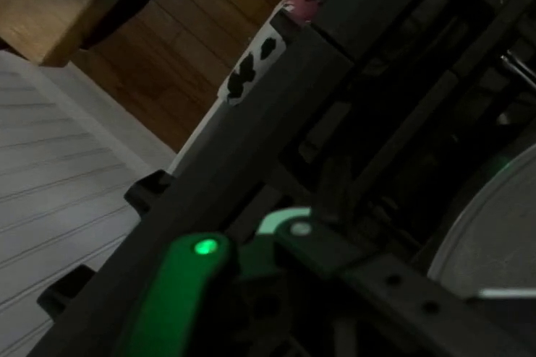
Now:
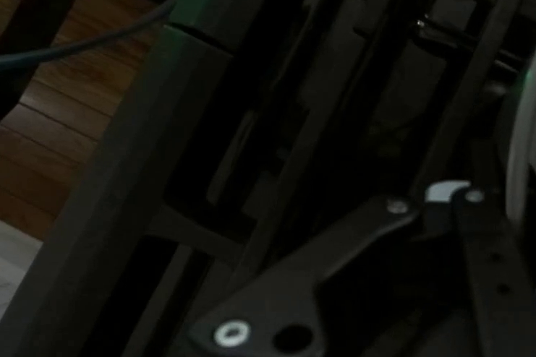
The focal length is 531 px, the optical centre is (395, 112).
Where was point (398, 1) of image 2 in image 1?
[492, 54]
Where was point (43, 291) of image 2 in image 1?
[183, 200]
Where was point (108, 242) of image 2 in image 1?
[235, 179]
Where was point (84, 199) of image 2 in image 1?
[223, 143]
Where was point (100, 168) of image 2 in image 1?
[240, 124]
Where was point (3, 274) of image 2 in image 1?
[66, 107]
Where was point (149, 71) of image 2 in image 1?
[289, 60]
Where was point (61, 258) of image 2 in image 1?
[199, 181]
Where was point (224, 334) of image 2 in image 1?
on the gripper
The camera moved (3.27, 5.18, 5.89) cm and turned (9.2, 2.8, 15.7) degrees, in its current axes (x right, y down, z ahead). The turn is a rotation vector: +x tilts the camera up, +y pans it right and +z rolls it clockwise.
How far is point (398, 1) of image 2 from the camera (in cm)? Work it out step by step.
In image 1: (492, 54)
Lens distortion: small
With the camera's turn undone = (492, 54) rotated by (-9.2, -2.8, -15.7) degrees = (458, 118)
Parallax in y = 118 − 1 = 117 px
Pixels from centre = 118 − 112 = 6 px
Depth = (focal length × move down − pixels from centre × move ahead) ÷ parallax = (531 × 5.18 − 6 × 5.89) ÷ 117 = (2750.58 − 35.34) ÷ 117 = 2715.24 ÷ 117 = 23.2 cm
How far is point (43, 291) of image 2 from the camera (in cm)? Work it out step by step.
In image 1: (183, 200)
Lens distortion: small
With the camera's turn undone = (183, 200) rotated by (-9.2, -2.8, -15.7) degrees = (187, 355)
Parallax in x = 187 − 43 = 144 px
Pixels from centre = 187 − 395 = -208 px
Depth = (focal length × move right − pixels from centre × move ahead) ÷ parallax = (531 × 3.27 − (-208) × 5.89) ÷ 144 = (1736.37 − (-1225.12)) ÷ 144 = 2961.49 ÷ 144 = 20.6 cm
